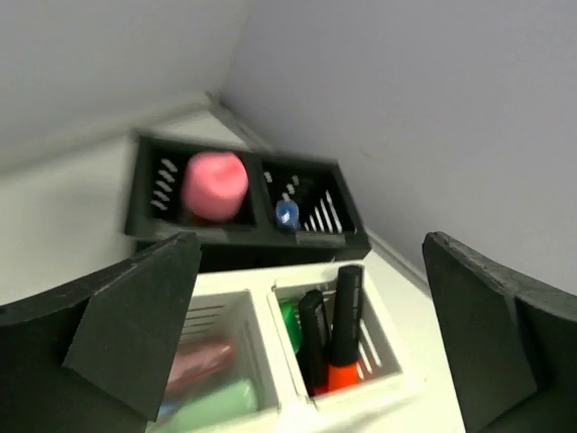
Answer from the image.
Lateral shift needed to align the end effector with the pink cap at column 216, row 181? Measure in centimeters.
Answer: 7.2 centimeters left.
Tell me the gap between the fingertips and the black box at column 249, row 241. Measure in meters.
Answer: 0.152 meters.
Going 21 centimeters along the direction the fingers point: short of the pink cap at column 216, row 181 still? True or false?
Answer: False.
